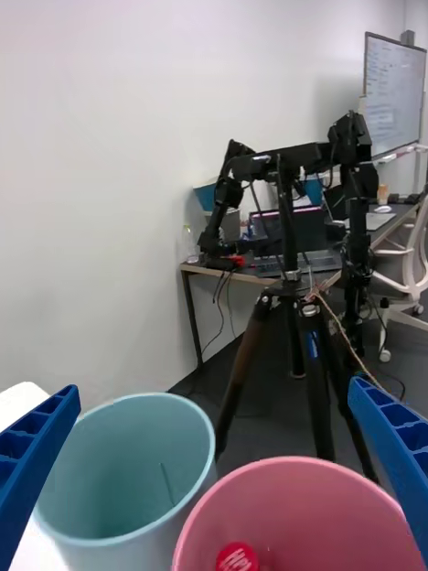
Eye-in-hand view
Query: What's the z-distance of point (x=187, y=83) from the camera?
Options: 1.7 m | 2.9 m
Result: 1.7 m
Query: Not the pixel distance, the real one: how far is point (x=290, y=141) from point (x=409, y=105)?
Options: 6.5 m | 3.6 m | 1.9 m
Result: 1.9 m
Query: What is the depth value of point (x=409, y=105)?
Options: 1.8 m | 2.5 m | 1.3 m | 3.6 m
Result: 3.6 m
Query: Can you tell how far point (x=358, y=16) is from the camera?
Options: 3.0 m | 6.3 m
Result: 3.0 m
Query: What's the distance from my viewpoint to point (x=289, y=95)?
Options: 2.4 m | 4.8 m | 9.5 m | 1.2 m
Result: 2.4 m
Query: Which is more close to camera, point (x=290, y=141) or point (x=109, y=561)?
Options: point (x=109, y=561) | point (x=290, y=141)
Result: point (x=109, y=561)
